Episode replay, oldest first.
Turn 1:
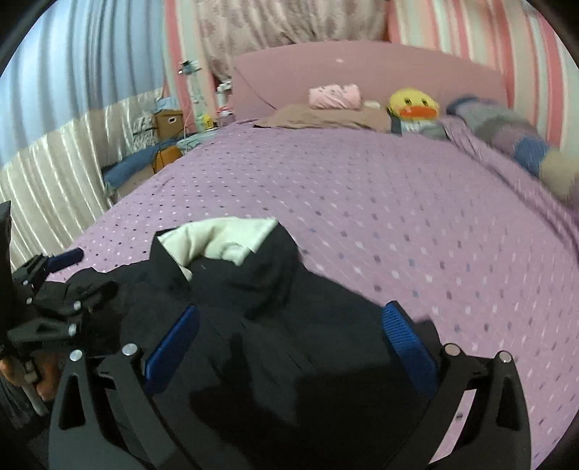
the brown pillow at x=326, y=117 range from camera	95.5 cm
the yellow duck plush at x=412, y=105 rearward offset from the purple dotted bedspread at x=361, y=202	45.4 cm
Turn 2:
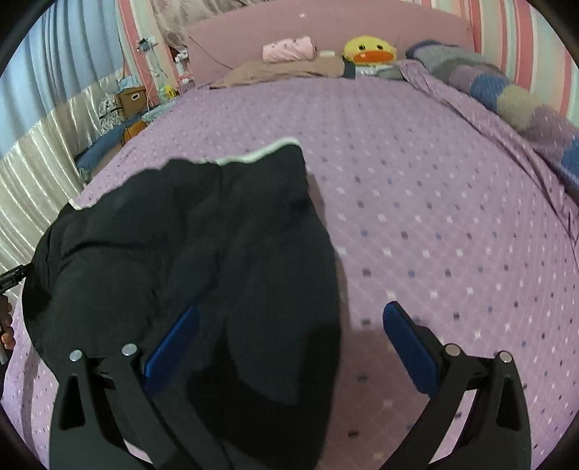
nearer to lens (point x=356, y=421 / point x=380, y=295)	point x=356, y=421
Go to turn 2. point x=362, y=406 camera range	13.1 cm
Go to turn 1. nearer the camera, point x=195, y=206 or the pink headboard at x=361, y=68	point x=195, y=206
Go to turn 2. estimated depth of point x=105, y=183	47.3 cm
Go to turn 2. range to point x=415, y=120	42.4 cm
